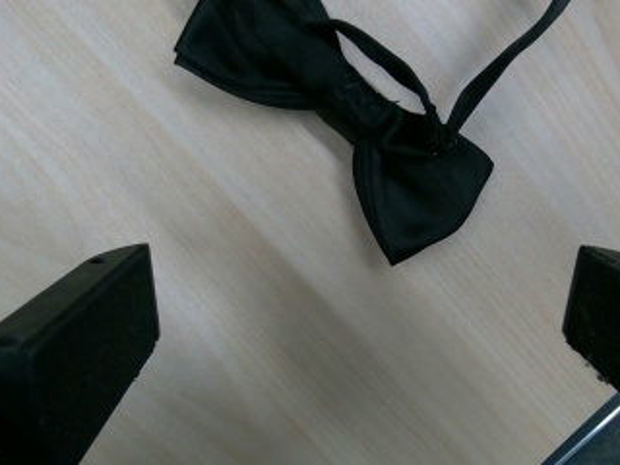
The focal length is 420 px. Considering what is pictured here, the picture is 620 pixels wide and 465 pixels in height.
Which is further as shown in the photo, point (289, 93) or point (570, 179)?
point (570, 179)

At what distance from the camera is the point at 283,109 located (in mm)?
134

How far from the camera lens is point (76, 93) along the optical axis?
0.422ft

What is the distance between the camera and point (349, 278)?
142 millimetres

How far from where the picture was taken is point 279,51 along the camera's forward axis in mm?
117

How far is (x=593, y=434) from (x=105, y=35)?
0.22 m

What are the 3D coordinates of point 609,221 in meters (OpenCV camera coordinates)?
(0.108, -0.004, 0.148)

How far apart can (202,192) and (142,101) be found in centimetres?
3.3

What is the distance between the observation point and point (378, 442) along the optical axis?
14.9cm

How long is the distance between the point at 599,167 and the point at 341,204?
9.4 cm

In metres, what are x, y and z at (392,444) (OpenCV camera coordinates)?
(0.030, 0.076, 0.150)

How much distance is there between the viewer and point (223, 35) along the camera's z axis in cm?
11.6

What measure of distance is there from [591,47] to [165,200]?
15.2 cm

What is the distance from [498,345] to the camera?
14.9cm

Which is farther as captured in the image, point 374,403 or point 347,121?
point 374,403

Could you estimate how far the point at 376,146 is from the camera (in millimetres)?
124
